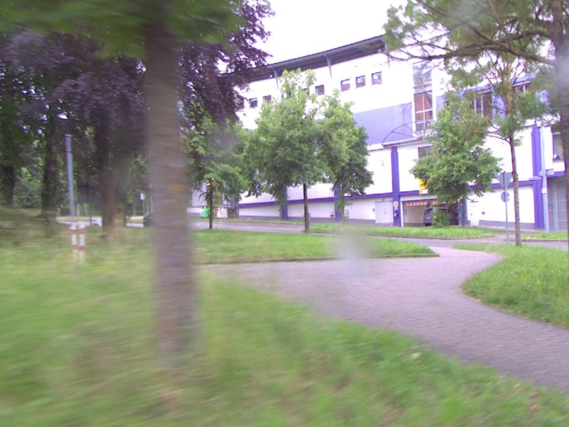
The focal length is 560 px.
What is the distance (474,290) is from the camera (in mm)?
9944

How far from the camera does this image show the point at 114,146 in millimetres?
19076

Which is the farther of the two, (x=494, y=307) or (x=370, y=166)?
(x=370, y=166)

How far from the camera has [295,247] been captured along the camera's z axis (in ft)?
52.9

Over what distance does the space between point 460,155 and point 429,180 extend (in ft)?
13.3

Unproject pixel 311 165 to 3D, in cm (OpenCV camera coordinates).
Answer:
(158, -262, 3233)

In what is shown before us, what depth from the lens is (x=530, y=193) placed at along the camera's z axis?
47887 millimetres

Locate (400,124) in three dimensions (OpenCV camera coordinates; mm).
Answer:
(11603, -8545, 56581)

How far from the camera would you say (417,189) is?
55354 mm

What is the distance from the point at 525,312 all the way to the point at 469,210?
45790mm

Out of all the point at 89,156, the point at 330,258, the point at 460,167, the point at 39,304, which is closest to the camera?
the point at 39,304

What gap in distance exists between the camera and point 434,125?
45.8 meters

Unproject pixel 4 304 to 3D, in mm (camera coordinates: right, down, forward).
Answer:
(-2280, 716, 4554)

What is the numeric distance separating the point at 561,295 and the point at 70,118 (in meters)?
13.5

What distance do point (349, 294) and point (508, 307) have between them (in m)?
2.45

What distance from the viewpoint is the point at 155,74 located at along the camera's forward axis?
13.0 ft

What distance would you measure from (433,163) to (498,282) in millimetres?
37642

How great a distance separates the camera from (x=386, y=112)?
5761 centimetres

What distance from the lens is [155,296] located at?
5765 millimetres

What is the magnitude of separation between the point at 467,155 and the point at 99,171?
3172 centimetres

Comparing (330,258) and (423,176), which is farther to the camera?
(423,176)

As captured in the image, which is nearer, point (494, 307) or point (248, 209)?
point (494, 307)

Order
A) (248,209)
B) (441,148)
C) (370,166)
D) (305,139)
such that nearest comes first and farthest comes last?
1. (305,139)
2. (441,148)
3. (370,166)
4. (248,209)
